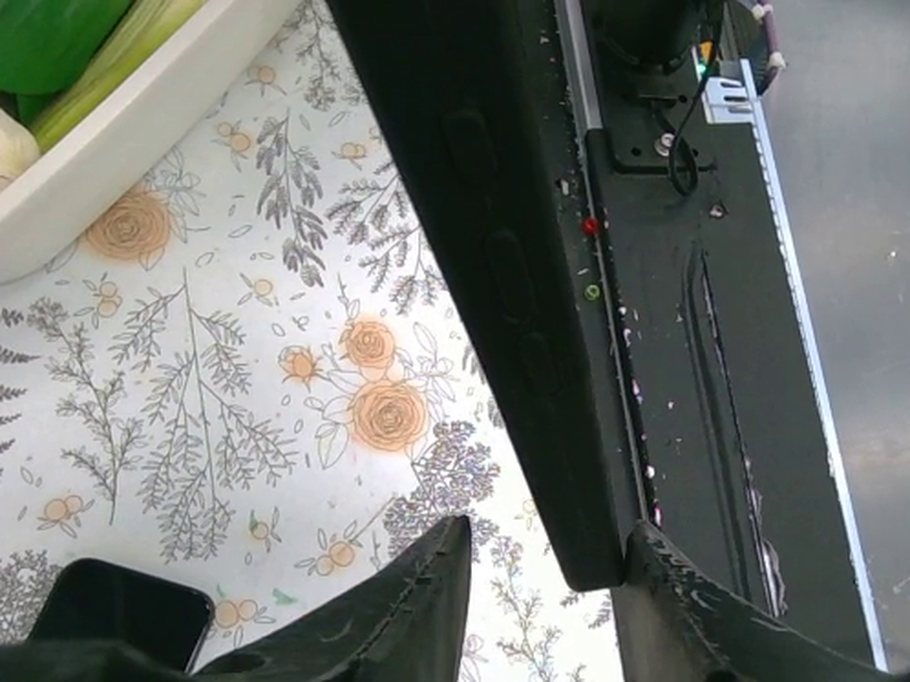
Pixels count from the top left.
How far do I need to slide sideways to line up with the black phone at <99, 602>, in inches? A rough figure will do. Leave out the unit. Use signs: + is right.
-8

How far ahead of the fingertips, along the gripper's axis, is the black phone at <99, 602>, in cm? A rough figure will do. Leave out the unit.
7

